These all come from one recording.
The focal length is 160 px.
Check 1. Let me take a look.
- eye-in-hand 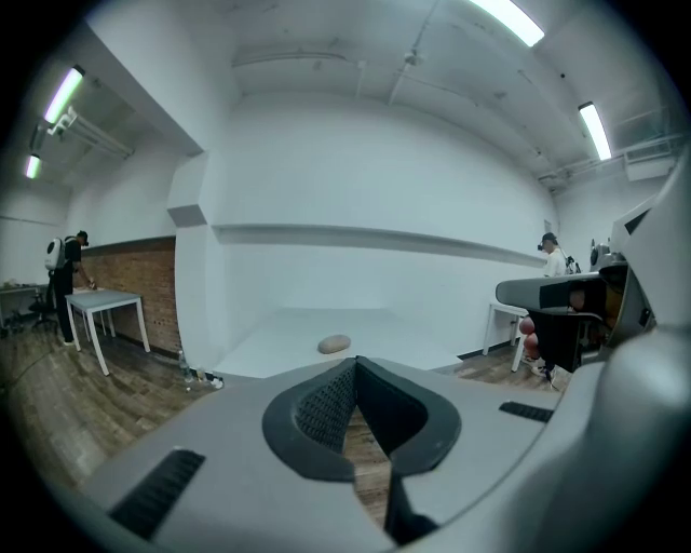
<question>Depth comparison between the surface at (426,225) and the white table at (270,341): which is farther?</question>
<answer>As for the surface at (426,225) and the white table at (270,341), the farther away is the surface at (426,225).</answer>
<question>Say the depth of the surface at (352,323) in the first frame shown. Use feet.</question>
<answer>Looking through the camera, the surface at (352,323) in the first frame shown is about 3.6 ft away.</answer>
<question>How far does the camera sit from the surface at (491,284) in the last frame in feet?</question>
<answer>The surface at (491,284) in the last frame lies at roughly 5.9 ft from the camera.</answer>
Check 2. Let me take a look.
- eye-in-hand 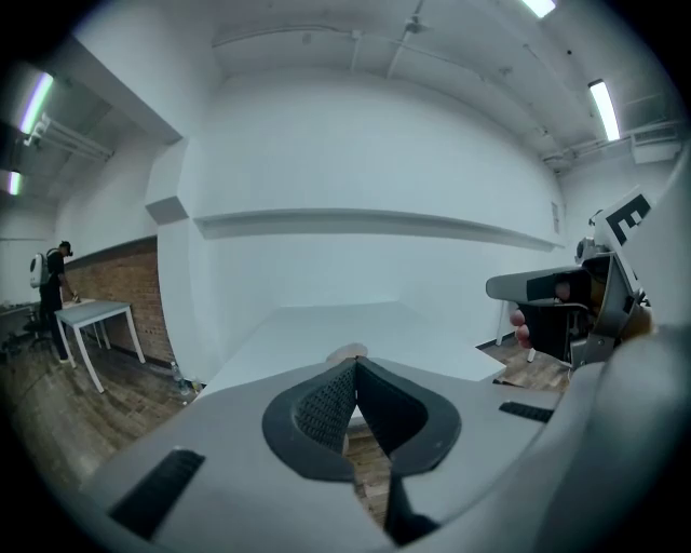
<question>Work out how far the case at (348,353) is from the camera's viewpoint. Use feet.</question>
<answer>In this image, the depth of the case at (348,353) is roughly 1.7 ft.</answer>
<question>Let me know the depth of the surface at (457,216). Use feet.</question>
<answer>The surface at (457,216) sits 4.0 ft from the camera.</answer>
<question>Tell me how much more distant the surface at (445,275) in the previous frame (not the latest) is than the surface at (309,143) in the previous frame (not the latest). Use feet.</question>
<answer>The offset in depth of the surface at (445,275) in the previous frame (not the latest) relative to the surface at (309,143) in the previous frame (not the latest) is 1.5 ft.</answer>
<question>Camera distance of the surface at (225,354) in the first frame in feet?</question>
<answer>Looking through the camera, the surface at (225,354) in the first frame is about 4.3 ft away.</answer>
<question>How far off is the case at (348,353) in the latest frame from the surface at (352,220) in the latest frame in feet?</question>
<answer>The real-world distance between the surface at (352,220) in the latest frame and the case at (348,353) in the latest frame is approximately 3.3 ft.</answer>
